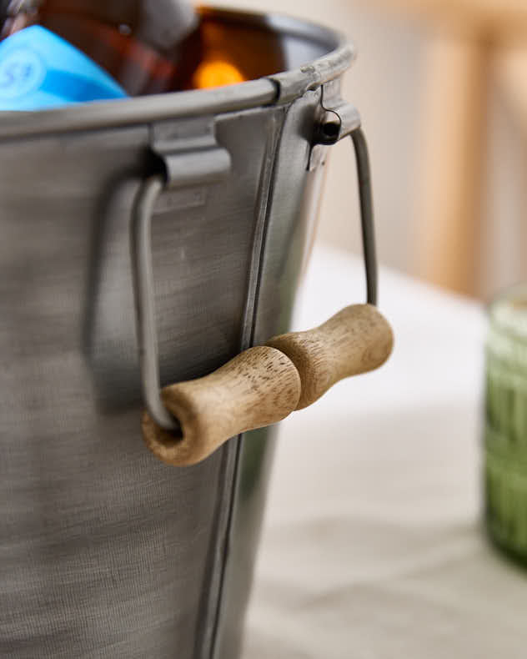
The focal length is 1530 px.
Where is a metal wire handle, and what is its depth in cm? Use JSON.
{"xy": [148, 275], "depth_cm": 41.1}
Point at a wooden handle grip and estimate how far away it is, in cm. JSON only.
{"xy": [267, 382], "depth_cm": 44.1}
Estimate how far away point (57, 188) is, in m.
0.406
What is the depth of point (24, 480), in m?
0.438
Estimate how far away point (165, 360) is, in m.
0.448
